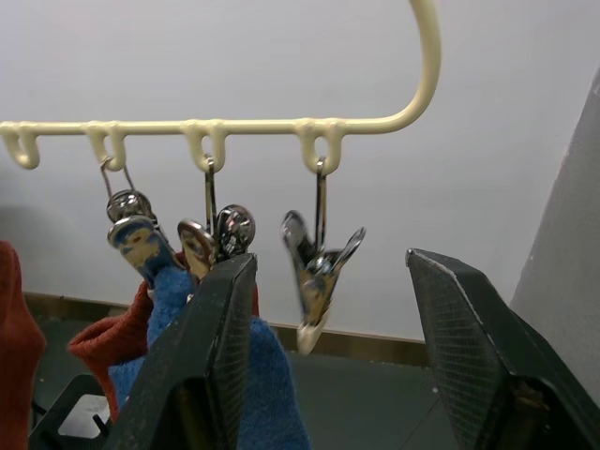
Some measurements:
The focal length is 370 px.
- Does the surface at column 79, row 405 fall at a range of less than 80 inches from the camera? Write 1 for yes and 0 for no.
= 1
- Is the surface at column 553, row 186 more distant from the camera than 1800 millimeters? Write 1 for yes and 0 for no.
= 0
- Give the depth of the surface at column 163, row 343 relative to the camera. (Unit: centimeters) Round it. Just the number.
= 7
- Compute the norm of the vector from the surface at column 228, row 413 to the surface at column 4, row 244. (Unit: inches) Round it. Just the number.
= 9
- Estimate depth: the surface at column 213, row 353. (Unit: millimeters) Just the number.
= 64
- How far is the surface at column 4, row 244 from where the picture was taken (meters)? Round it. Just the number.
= 0.23
